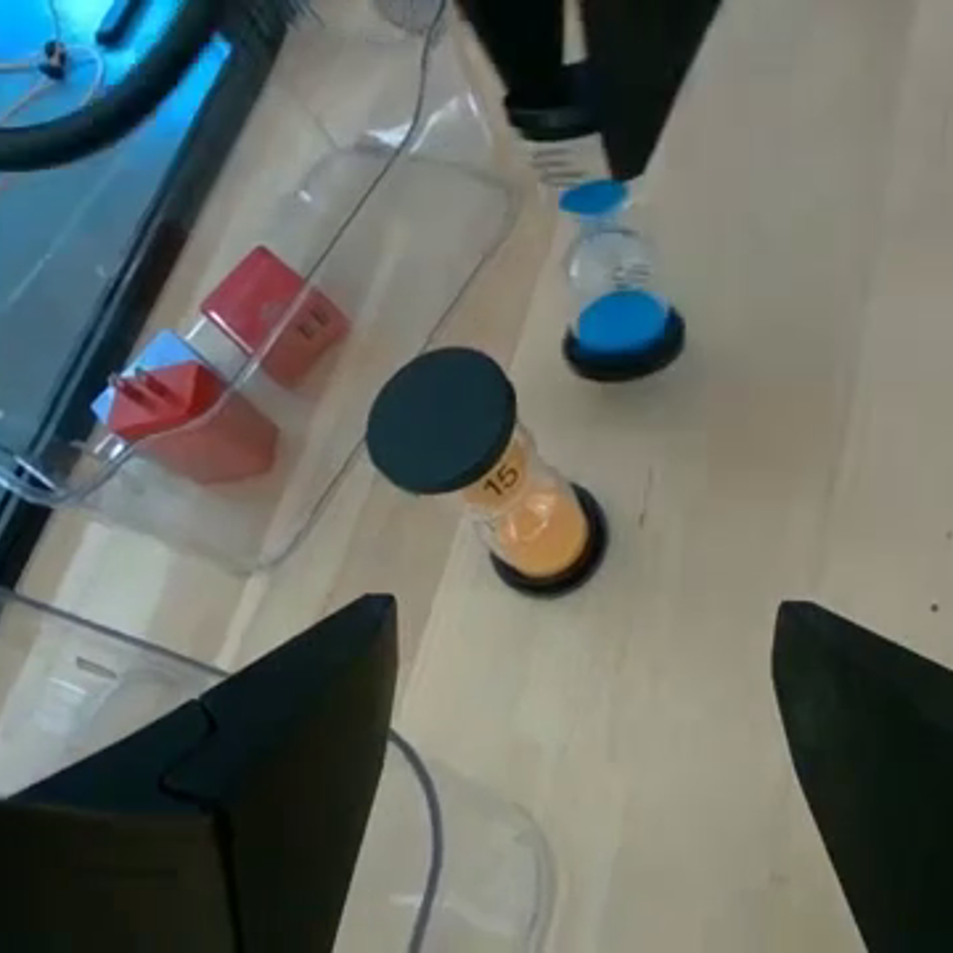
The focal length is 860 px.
Looking at the image, how far left or right of the fingertips is the orange sand timer? Report lengths in centimetres. Number only. Positive means right. -2.5
how far ahead along the gripper direction is the orange sand timer
Report lengths in centimetres. Number only. 13.5
